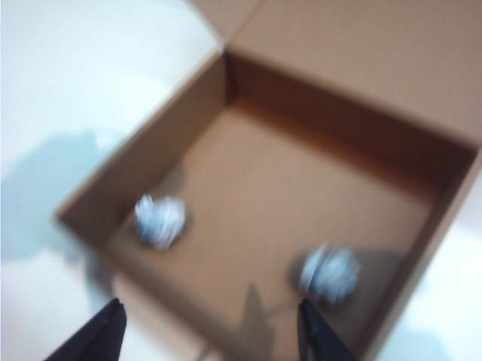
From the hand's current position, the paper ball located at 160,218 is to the left.
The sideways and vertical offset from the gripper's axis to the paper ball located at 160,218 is 6 cm to the left and 8 cm down.
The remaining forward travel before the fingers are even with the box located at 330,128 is 20 cm.
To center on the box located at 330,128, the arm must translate right.
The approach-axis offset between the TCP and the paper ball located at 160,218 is 14 cm.
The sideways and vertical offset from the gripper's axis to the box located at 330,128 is 7 cm to the right and 3 cm down.
